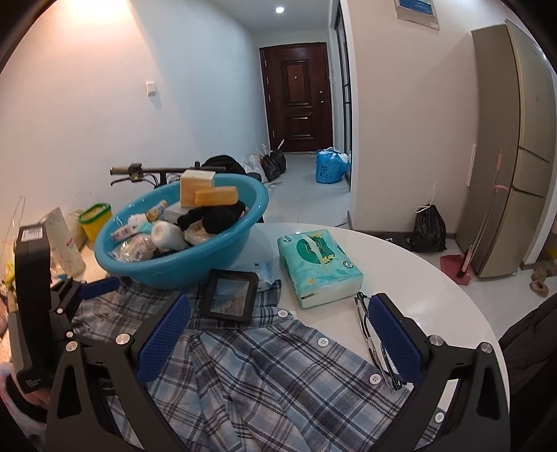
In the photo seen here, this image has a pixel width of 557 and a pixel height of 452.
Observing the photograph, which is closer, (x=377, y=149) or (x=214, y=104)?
(x=377, y=149)

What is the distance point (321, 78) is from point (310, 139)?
1205mm

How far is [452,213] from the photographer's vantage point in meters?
1.27

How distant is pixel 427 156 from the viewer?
1114mm

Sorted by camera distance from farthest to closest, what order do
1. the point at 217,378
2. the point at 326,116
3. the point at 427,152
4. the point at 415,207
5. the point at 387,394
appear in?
the point at 326,116 → the point at 415,207 → the point at 427,152 → the point at 217,378 → the point at 387,394

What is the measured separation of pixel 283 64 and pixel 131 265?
405.5 cm

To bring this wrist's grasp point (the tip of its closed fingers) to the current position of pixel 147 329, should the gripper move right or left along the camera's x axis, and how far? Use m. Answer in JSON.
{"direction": "left", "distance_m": 0.055}

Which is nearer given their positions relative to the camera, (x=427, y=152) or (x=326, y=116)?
(x=427, y=152)

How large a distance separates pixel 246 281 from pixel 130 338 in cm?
21.7

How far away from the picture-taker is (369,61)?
0.88 m

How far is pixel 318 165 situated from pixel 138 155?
2.04 meters

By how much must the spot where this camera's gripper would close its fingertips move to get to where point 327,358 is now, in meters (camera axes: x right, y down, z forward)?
(0.054, 0.105, 0.075)

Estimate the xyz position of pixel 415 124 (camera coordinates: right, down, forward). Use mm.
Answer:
(872, -683, 1026)

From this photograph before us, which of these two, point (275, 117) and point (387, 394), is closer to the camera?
point (387, 394)

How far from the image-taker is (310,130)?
11.759 feet

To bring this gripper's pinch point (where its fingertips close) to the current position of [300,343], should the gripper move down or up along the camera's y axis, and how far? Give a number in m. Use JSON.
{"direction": "down", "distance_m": 0.094}

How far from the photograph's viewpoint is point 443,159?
1.09 meters

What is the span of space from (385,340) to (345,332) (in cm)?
16.7

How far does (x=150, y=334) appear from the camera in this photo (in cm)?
6.9

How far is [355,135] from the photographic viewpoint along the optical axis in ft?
4.06

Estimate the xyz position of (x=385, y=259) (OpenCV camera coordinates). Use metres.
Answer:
(0.185, 0.046, 0.332)

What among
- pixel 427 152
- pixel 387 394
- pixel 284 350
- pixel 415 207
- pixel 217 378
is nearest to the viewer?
pixel 387 394

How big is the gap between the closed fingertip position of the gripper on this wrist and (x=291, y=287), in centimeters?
18.5

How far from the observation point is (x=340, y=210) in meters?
1.95

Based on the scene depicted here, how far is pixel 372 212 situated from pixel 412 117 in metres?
0.74

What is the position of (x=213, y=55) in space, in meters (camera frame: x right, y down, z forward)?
(-0.657, -1.801, 1.549)

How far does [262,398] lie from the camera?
0.17 m
